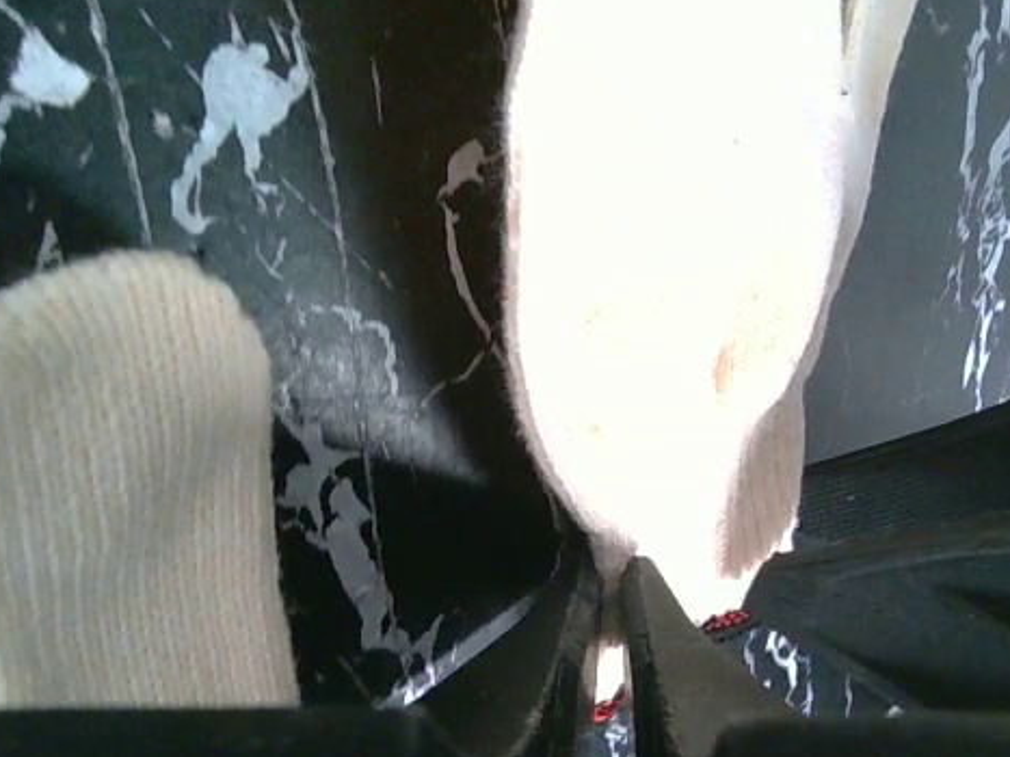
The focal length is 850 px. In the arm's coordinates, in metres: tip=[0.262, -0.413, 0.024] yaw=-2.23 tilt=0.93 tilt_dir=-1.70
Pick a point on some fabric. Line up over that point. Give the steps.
Fabric: pixel (699, 85)
Where the gripper would land: (570, 553)
Error right in the image ≈ 0.017 m
Error up in the image ≈ 0.078 m
Image right, in the arm's axes = (cos(yaw), sin(yaw)) = (cos(-2.23), sin(-2.23)) = (-0.612, -0.790)
Image up, in the arm's axes = (-sin(yaw), cos(yaw)) = (0.790, -0.612)
Move = error right · image right + error up · image up = 0.017 · (-0.612, -0.790) + 0.078 · (0.790, -0.612) = (0.051, -0.061) m
New position = tip + move = (0.262, -0.413) + (0.051, -0.061) = (0.313, -0.474) m
Length of the move = √(0.051² + (-0.061)²) = 0.080 m
Already lined up (within 0.02 m)? 0.080 ≥ 0.02, so no
